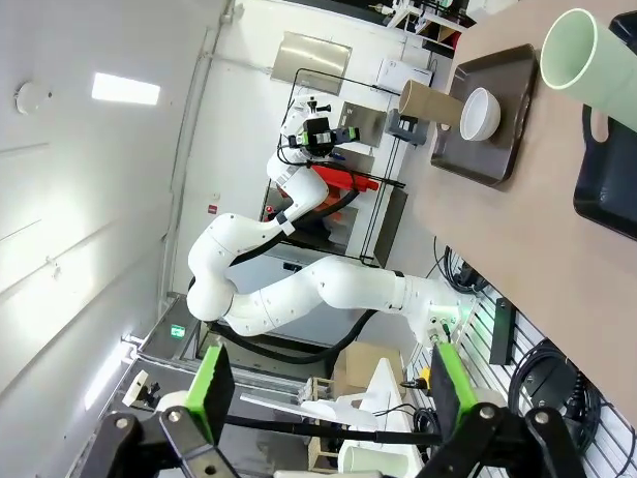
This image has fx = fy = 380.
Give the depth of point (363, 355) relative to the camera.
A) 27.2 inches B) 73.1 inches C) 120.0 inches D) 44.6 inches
C
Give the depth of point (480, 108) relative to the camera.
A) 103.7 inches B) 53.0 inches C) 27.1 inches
C
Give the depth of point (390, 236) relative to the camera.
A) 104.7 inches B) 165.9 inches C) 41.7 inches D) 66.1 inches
B
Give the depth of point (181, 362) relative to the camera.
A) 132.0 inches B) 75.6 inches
A
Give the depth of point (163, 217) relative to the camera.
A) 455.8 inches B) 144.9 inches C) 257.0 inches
B
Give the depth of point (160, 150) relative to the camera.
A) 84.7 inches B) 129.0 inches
B
